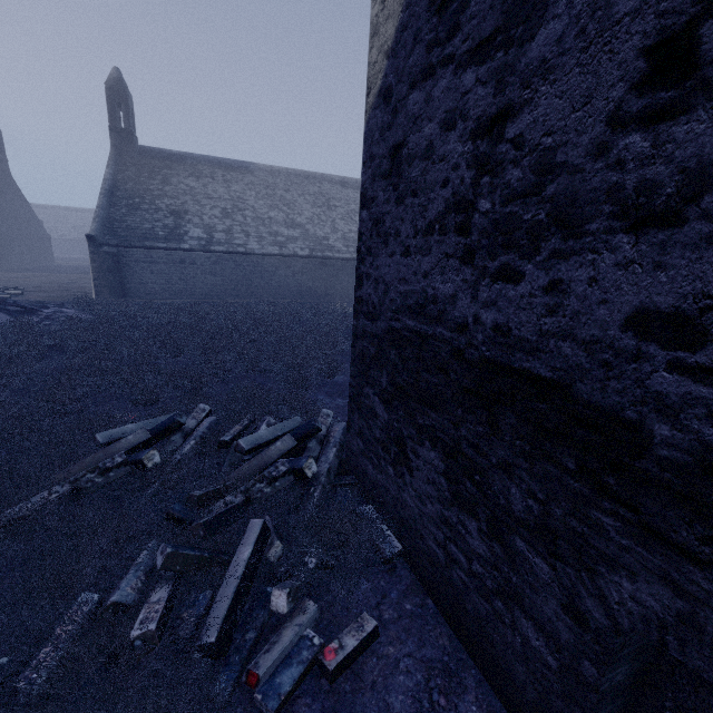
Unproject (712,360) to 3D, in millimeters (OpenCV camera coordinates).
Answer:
(1340, 15, 1342)

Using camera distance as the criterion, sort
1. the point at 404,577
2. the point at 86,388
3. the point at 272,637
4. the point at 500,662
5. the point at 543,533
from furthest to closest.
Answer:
the point at 86,388
the point at 404,577
the point at 272,637
the point at 500,662
the point at 543,533

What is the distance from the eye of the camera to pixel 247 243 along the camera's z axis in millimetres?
21766

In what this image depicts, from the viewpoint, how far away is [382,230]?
370 cm

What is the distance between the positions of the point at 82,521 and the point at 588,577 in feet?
13.6

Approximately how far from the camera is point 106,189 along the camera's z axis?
20312 mm

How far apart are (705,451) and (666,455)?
14 cm

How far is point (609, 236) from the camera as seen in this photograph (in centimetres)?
163

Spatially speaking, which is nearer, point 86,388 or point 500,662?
point 500,662

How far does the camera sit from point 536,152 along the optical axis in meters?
1.96

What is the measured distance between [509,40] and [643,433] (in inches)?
89.7

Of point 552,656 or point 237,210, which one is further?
point 237,210

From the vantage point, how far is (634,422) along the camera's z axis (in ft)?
5.27

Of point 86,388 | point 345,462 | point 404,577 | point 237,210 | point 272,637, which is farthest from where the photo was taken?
point 237,210

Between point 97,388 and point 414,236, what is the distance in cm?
699

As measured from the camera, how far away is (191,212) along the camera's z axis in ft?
71.1

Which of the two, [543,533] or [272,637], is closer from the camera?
[543,533]

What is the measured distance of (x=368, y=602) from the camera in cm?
325

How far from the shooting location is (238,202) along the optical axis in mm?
23375

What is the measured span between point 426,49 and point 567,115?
1715mm

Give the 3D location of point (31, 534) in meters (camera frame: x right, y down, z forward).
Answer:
(-3.12, 1.71, 3.42)

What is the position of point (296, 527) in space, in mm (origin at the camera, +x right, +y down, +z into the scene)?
(-639, 1833, 3820)

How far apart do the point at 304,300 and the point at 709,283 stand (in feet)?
75.7
